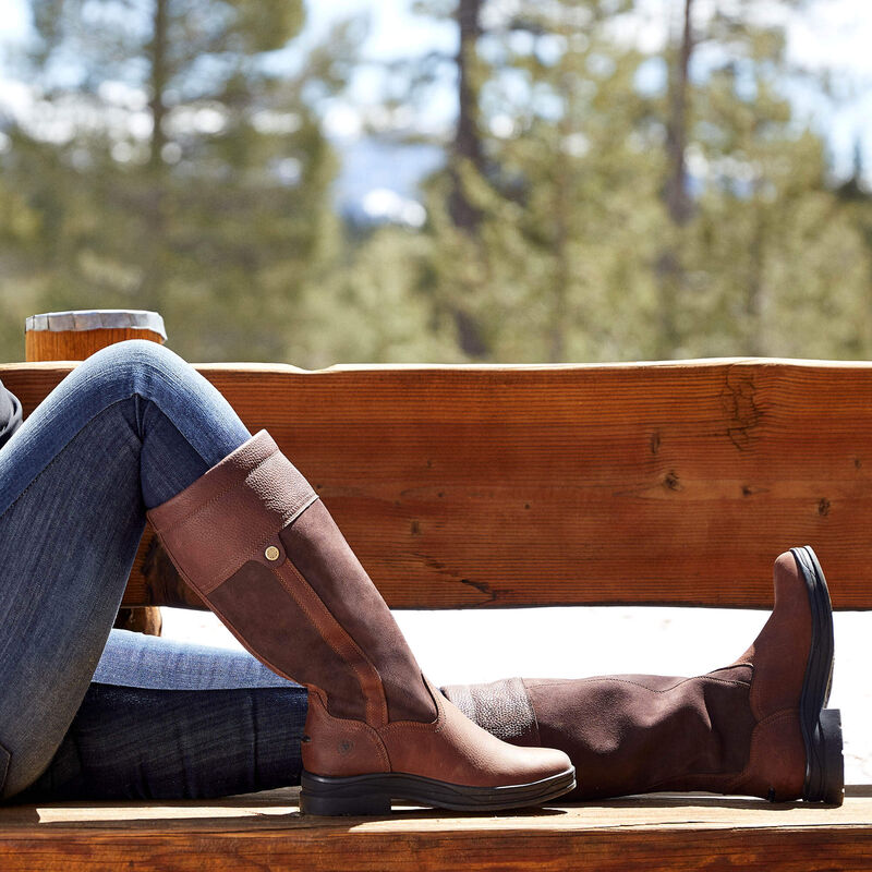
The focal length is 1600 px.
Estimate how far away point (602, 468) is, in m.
1.93
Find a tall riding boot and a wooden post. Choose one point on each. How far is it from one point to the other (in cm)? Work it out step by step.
Tall riding boot: pixel (338, 646), depth ≈ 150.3 cm
Wooden post: pixel (81, 347), depth ≈ 207.4 cm
Offset in the image plane ≈ 48.5 cm
Depth offset = 207.4 − 150.3 = 57.1 cm
Distance = √(offset in the image plane² + depth offset²) = √(48.5² + 57.1²) = 74.9 cm
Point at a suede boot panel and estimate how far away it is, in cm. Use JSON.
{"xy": [644, 728], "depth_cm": 163.4}
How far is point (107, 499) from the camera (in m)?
1.50
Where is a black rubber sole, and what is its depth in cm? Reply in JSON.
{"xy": [420, 794], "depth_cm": 152.2}
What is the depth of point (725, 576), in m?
1.94
